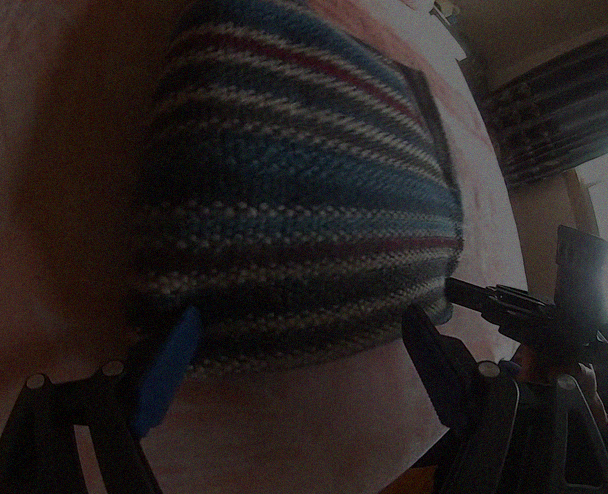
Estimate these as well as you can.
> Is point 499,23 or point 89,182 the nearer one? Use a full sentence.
Of the two, point 499,23 and point 89,182, the one nearest the camera is point 89,182.
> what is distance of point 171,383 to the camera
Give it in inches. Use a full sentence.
From the look of it, point 171,383 is 3.0 inches from the camera.
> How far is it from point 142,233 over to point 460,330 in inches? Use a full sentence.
Point 142,233 and point 460,330 sit about 12.0 inches from each other.
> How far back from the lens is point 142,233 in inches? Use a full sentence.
Point 142,233 sits 3.6 inches from the camera.
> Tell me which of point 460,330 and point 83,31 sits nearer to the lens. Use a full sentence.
In the depth comparison of point 460,330 and point 83,31, the closer one is point 83,31.
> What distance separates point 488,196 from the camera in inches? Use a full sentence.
Seen from the camera, point 488,196 lies at a depth of 18.8 inches.
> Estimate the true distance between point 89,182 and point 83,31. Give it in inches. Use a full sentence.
The estimated distance from point 83,31 to point 89,182 is 3.6 inches.
